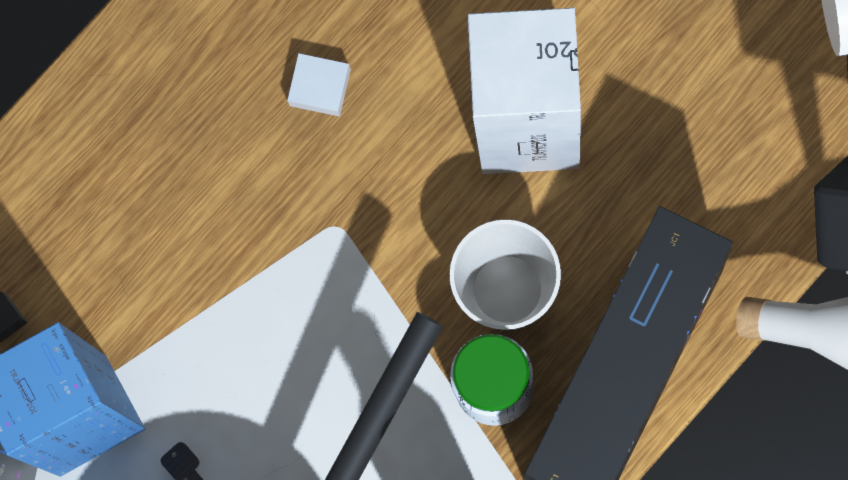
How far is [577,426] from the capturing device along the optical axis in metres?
1.957

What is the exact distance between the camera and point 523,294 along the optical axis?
212.2 cm

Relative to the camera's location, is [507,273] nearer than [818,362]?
Yes

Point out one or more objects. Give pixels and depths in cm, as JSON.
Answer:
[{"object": "jar", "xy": [492, 379], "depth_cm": 201.6}, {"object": "block", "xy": [319, 85], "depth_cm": 214.0}]

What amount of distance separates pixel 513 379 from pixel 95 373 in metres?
0.301

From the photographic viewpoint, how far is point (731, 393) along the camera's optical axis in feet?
9.782

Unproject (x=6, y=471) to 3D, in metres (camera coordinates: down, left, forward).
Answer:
(0.168, 0.303, 2.017)

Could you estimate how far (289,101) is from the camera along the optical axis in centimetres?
214.0

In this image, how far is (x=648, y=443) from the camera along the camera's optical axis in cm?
210.3

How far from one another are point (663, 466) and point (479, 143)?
1.026 m

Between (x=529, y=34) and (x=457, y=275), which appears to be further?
(x=457, y=275)

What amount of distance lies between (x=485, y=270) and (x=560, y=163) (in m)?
0.100

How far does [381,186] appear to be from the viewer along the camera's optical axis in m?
2.145

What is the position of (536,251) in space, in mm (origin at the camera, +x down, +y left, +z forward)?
(9, -84, 2084)

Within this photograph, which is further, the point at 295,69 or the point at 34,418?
the point at 295,69

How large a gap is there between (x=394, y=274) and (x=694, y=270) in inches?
10.63

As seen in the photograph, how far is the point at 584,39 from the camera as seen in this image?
215.5cm

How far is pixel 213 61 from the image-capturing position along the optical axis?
2.168m
